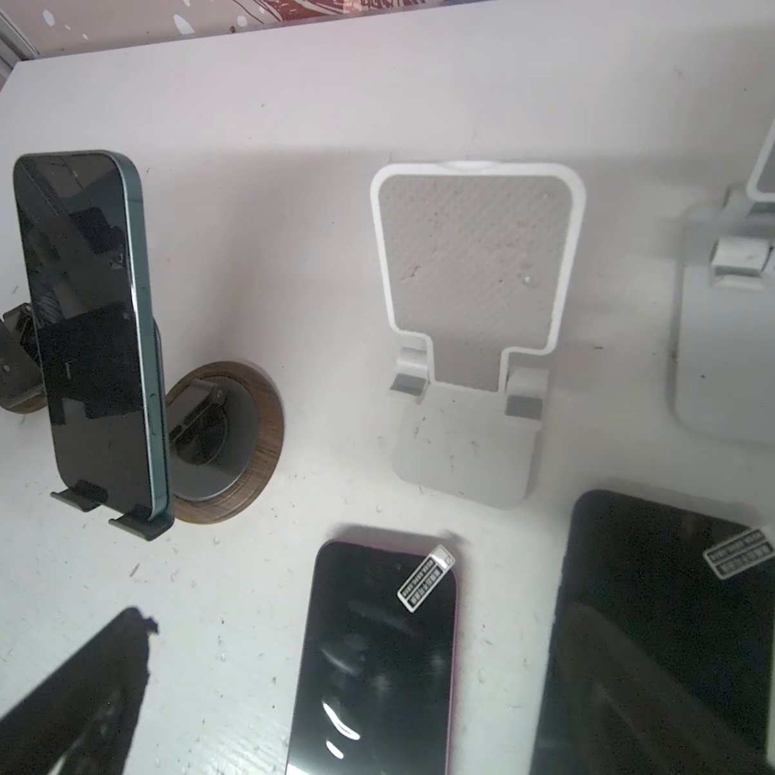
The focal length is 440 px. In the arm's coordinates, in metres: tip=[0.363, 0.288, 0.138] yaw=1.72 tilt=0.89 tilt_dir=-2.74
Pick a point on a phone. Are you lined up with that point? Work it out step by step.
Phone: at (371, 712)
Spot straight below the gripper: (431, 597)
Error right in the image ≈ -0.030 m
Error up in the image ≈ -0.043 m
Image right, in the arm's axes = (cos(yaw), sin(yaw)) = (cos(1.72), sin(1.72)) = (-0.149, 0.989)
Image up, in the arm's axes = (-sin(yaw), cos(yaw)) = (-0.989, -0.149)
Move = error right × image right + error up × image up = -0.030 × (-0.149, 0.989) + (-0.043) × (-0.989, -0.149) = (0.047, -0.023) m
New position = tip + move = (0.363, 0.288) + (0.047, -0.023) = (0.410, 0.265) m
Length of the move = √(0.047² + (-0.023)²) = 0.052 m
Lined up (within 0.02 m)? 0.052 ≥ 0.02, so no
